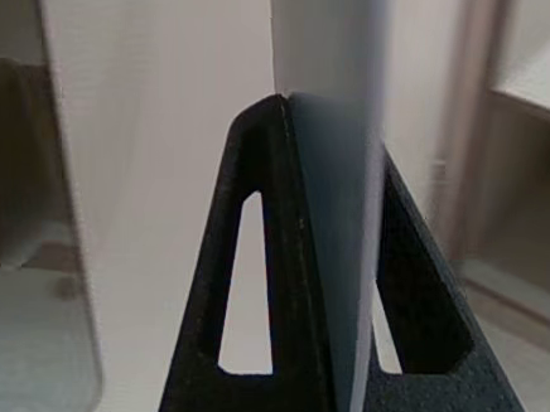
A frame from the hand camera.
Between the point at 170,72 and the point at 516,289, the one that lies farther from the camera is the point at 516,289.
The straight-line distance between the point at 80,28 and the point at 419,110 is 70.6 centimetres.
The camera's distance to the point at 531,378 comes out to 122.5 centimetres.
